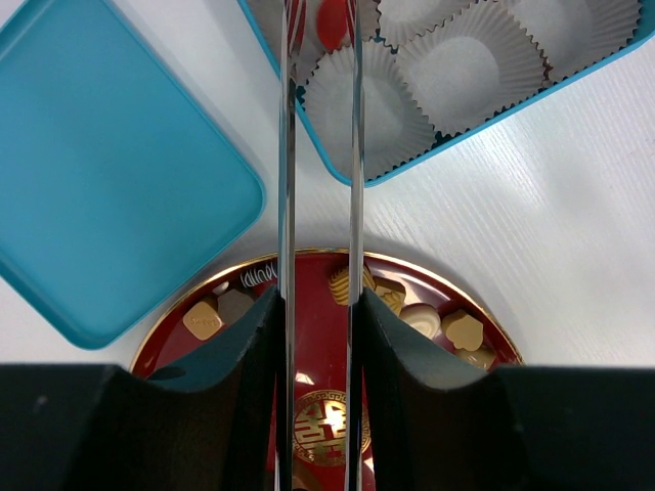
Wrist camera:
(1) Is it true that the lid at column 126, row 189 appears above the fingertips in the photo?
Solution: Yes.
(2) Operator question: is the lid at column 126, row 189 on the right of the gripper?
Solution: No
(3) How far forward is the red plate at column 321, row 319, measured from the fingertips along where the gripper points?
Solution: About 6.2 cm.
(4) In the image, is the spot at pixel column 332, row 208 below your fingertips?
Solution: No.
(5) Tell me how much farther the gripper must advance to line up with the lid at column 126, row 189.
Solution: 12.4 cm forward.
